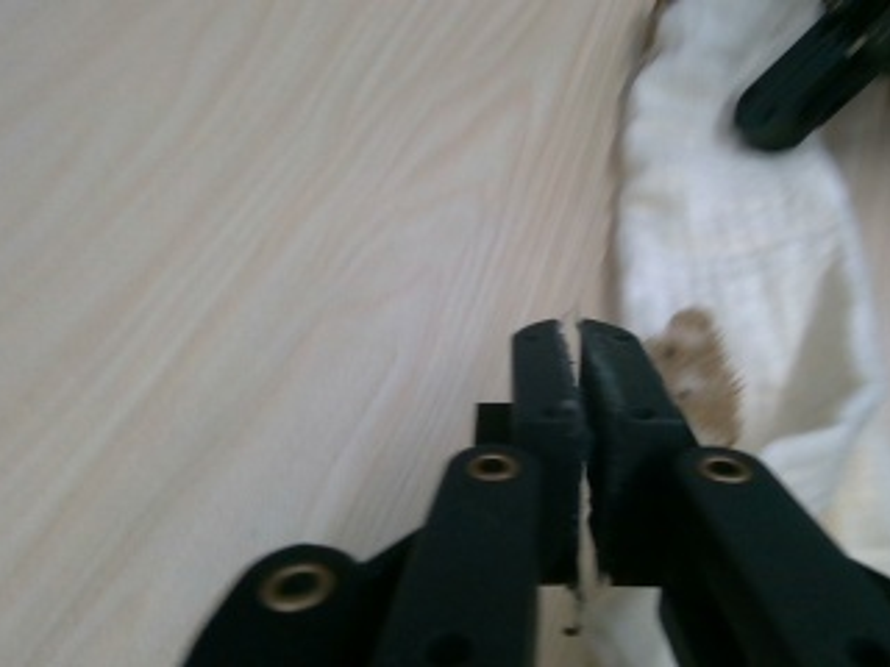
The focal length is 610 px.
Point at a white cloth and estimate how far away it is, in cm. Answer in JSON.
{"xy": [735, 237], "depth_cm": 19.8}
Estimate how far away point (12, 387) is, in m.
0.17
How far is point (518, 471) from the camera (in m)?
0.07
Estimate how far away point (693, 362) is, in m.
0.17
